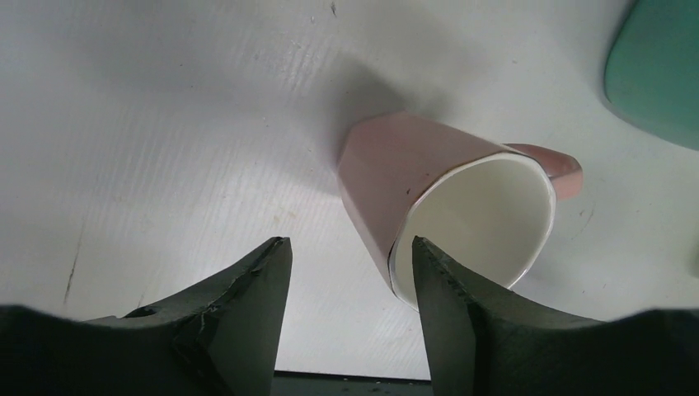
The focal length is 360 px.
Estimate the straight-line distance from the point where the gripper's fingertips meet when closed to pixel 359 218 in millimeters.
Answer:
37

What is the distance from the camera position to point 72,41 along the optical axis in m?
0.169

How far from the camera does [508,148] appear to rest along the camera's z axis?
0.477ft

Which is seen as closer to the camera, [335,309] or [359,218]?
[359,218]

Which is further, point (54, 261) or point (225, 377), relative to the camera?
point (54, 261)

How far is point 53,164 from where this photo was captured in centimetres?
18.8

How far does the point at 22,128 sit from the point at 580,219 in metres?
0.435

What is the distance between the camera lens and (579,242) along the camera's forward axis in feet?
1.222

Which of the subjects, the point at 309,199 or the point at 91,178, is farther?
the point at 309,199

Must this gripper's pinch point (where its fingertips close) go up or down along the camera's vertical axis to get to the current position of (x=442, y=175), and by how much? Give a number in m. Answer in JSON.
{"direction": "up", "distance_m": 0.028}

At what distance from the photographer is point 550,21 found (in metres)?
0.248

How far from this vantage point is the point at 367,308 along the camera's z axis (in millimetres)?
313

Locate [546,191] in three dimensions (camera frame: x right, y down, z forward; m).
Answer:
(0.085, -0.004, 0.157)

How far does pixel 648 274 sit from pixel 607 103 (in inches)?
11.21

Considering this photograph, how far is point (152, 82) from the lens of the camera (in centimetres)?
18.6

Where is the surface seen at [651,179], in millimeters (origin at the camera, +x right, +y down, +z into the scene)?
(309, -23, 367)

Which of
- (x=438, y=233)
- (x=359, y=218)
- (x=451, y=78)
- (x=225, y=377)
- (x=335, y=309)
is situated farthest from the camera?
(x=335, y=309)

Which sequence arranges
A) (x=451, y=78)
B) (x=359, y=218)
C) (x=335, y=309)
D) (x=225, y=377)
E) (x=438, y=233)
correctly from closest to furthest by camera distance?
(x=225, y=377) → (x=359, y=218) → (x=438, y=233) → (x=451, y=78) → (x=335, y=309)

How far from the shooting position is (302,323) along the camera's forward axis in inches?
11.64

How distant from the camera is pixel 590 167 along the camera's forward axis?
32.8cm

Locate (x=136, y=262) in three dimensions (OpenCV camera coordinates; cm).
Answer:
(-13.9, 3.9, 22.6)

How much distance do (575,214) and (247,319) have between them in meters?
0.358

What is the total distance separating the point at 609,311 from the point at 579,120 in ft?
0.999

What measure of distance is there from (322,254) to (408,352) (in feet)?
0.535

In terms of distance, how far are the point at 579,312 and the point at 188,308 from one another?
49.3cm

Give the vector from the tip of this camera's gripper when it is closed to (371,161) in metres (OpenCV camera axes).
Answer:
(0.010, -0.039, 0.033)

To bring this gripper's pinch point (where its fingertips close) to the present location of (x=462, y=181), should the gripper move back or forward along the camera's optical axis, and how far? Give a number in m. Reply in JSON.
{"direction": "forward", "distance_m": 0.045}
